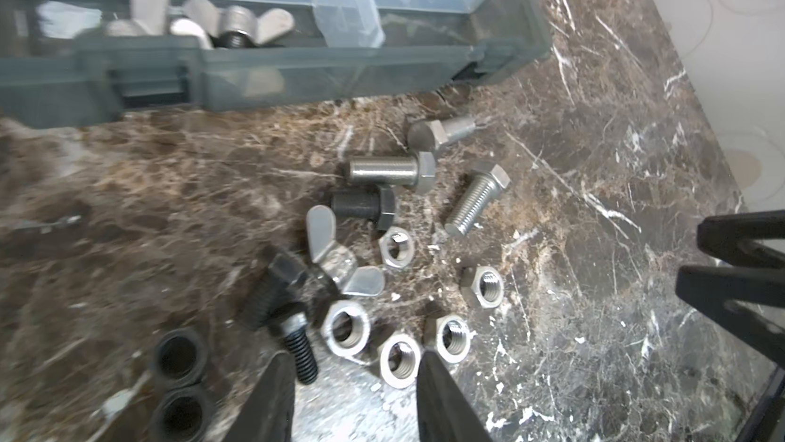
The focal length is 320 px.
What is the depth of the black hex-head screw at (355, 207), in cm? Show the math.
True size ~ 3.5 cm
Edge pixels: (331, 207), (396, 207)
Size in the image = 396 - 331 = 65 px
Depth = focal length * true size / size in the image = 320 * 3.5 / 65 = 17.2 cm
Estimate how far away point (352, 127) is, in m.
0.196
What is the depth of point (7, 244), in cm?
12.0
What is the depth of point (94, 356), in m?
0.123
